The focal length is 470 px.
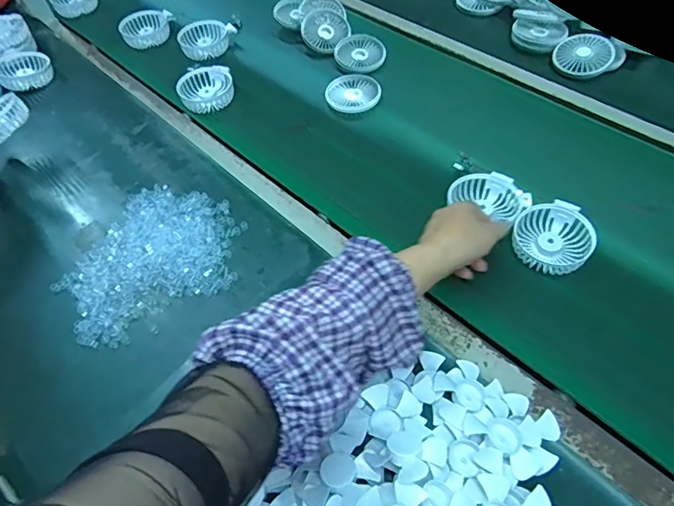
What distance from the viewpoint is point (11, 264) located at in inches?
24.99

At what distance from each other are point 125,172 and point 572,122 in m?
0.679

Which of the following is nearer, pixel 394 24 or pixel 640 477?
pixel 640 477

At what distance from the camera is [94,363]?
1.750 feet

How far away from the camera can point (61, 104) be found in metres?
0.833

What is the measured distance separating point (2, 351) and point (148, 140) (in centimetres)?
36.7

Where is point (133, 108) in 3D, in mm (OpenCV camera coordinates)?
(-346, -246, 800)

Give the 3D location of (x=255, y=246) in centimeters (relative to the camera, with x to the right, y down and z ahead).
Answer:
(-10.5, -0.9, 60.5)

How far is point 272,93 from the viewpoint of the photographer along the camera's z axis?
79.5cm

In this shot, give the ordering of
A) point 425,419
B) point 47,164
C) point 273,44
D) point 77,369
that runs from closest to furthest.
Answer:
point 425,419 → point 77,369 → point 47,164 → point 273,44

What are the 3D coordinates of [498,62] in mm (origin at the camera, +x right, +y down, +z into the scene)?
(284, -334, 825)

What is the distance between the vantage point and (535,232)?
58.0 cm

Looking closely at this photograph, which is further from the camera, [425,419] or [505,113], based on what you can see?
[505,113]

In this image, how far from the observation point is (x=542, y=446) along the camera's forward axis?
1.413 feet

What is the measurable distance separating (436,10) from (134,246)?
0.739m

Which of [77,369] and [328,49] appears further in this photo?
[328,49]

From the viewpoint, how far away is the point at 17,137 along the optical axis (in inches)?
29.91

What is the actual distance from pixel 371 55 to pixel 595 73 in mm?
369

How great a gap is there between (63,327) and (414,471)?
0.430 meters

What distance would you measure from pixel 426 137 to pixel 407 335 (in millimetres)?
464

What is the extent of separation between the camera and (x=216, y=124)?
771mm

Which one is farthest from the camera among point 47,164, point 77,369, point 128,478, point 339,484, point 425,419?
point 47,164

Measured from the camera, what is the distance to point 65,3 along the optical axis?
3.382ft
